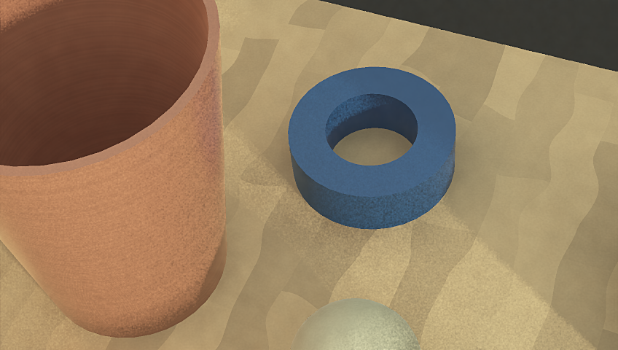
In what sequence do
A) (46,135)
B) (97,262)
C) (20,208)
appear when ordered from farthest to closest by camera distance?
(46,135) → (97,262) → (20,208)

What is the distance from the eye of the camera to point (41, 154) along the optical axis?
0.36 m

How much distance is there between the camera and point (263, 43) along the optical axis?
43.7cm

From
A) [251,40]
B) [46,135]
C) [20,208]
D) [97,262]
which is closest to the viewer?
[20,208]

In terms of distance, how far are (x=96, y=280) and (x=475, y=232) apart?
13.0cm

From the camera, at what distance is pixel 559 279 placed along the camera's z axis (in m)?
0.36

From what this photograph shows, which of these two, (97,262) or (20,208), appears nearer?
(20,208)

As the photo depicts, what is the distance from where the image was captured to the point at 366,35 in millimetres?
435

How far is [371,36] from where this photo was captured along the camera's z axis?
0.43m

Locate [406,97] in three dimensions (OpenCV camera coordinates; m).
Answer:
(0.034, -0.027, 0.389)

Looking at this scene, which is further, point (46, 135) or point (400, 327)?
point (46, 135)

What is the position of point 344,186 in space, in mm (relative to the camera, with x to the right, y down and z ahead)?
(12, 4, 368)

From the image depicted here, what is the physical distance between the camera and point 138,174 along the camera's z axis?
0.28m

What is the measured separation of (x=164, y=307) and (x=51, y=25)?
0.09 m

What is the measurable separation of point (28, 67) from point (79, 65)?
17mm

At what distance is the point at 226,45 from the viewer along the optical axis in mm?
438

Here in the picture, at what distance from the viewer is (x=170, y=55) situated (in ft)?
1.12

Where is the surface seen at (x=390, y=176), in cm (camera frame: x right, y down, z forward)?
(2.7, 0.1, 36.8)

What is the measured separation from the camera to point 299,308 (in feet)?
1.19

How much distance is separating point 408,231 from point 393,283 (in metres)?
0.02

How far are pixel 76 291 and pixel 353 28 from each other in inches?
6.54

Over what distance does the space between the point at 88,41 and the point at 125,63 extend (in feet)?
0.04

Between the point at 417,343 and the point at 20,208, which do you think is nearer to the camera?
the point at 20,208
